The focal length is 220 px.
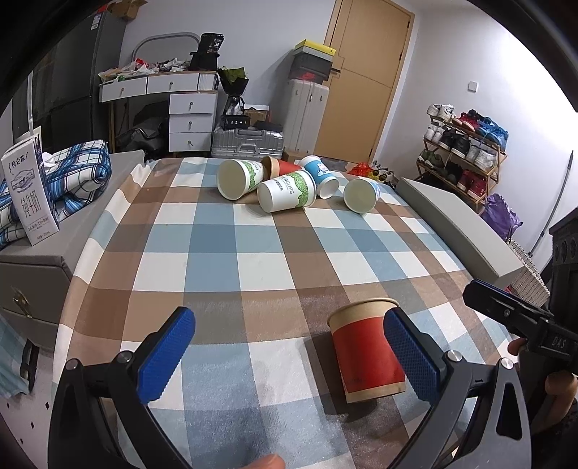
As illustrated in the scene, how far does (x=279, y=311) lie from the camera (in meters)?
0.226

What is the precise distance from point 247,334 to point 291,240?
0.528ft

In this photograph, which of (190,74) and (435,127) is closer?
(190,74)

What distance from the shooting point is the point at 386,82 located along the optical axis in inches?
66.60

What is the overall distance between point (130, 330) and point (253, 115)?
60.23 inches

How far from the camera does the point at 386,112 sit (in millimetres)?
1928

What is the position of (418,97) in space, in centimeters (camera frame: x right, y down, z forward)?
(129.6, -149.7, 156.3)

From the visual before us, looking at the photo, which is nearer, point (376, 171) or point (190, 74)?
point (190, 74)

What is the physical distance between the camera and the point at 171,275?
8.91 inches

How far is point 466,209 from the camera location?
586 millimetres

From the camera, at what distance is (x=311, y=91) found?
1.317 m

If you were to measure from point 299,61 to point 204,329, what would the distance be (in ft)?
6.113

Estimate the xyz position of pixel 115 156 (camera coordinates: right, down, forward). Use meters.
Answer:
(-0.384, -0.200, 0.348)

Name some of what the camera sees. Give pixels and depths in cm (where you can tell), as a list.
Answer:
- milk carton (29, 195)
- plaid cloth (78, 174)
- grey padded bench (455, 223): 42.9 cm

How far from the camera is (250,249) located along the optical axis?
0.289 metres

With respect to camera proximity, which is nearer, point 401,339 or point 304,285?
point 401,339

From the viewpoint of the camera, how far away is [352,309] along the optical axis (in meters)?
0.177

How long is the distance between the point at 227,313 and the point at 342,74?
2285mm
